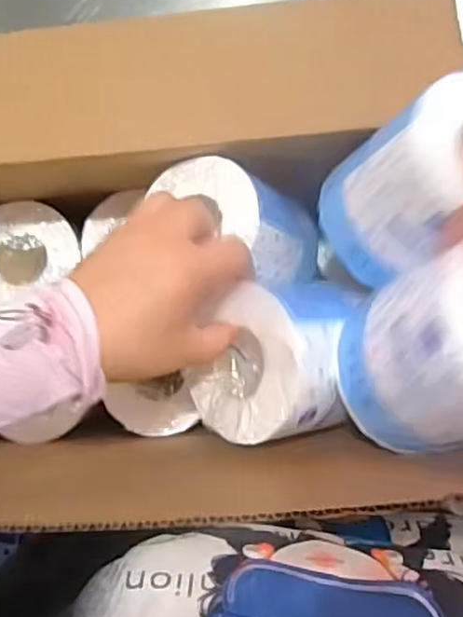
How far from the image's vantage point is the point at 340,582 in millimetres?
256

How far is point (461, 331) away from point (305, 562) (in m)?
0.124

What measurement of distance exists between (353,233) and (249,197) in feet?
0.231

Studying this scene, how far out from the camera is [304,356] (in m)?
0.373

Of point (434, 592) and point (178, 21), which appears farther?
point (178, 21)

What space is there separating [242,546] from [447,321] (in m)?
0.137

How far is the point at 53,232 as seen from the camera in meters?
0.527

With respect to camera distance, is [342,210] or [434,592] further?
[342,210]

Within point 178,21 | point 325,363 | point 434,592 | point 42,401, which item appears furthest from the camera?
point 178,21

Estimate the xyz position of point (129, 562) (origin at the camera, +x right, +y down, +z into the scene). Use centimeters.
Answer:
(-4.1, 10.0, 26.1)

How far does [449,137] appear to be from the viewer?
1.119 ft

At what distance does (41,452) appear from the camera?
48.6 cm

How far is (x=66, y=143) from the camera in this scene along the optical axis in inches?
17.73

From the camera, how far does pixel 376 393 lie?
1.164 feet

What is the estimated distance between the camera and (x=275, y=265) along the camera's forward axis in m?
0.443

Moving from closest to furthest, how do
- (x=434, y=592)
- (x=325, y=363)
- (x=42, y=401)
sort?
1. (x=434, y=592)
2. (x=42, y=401)
3. (x=325, y=363)

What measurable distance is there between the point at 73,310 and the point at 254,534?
0.140 meters

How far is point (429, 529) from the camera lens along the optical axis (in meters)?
0.321

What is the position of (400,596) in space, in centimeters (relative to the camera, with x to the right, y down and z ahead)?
(6.4, 10.9, 25.7)

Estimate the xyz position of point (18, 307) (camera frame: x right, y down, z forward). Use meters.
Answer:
(-0.110, -0.001, 0.325)

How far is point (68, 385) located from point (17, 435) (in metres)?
0.219

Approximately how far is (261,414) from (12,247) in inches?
10.68

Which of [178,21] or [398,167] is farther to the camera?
[178,21]
